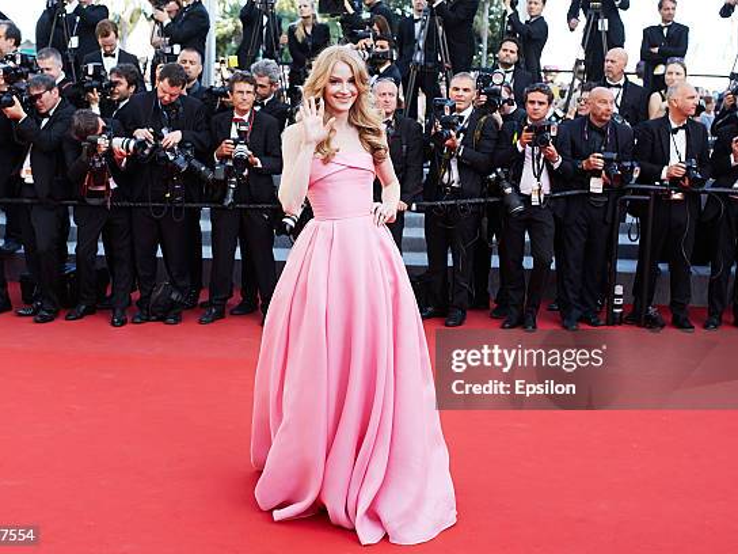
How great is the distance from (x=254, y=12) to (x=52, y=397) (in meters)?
6.40

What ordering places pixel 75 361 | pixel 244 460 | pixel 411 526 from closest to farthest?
pixel 411 526
pixel 244 460
pixel 75 361

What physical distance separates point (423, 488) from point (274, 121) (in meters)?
4.38

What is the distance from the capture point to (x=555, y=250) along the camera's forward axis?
337 inches

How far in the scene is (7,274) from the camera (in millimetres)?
9511

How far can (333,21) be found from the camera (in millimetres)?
19668

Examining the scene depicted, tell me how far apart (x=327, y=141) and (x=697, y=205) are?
15.4 ft

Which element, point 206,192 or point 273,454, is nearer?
point 273,454

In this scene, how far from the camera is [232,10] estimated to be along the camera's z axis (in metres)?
16.8

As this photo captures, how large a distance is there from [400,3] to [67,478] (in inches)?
466

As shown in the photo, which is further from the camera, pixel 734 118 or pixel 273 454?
pixel 734 118

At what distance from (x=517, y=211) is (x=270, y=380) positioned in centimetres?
372

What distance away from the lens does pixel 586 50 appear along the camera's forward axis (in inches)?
464

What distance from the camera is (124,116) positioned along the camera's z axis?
8207 mm

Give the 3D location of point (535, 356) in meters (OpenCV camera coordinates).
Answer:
(1.09, 0.52, 7.61)

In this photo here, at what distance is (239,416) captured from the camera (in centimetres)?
595

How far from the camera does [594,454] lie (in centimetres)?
547

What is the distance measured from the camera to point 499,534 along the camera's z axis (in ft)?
14.4

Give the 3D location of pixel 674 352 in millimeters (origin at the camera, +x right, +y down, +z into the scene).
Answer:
(2039, 502, 7733)

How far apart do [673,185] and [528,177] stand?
1058 millimetres

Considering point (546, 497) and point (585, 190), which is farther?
point (585, 190)

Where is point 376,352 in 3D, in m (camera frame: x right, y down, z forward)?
(0.03, 0.29, 4.46)

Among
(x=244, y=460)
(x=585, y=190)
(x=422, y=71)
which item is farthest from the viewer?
(x=422, y=71)
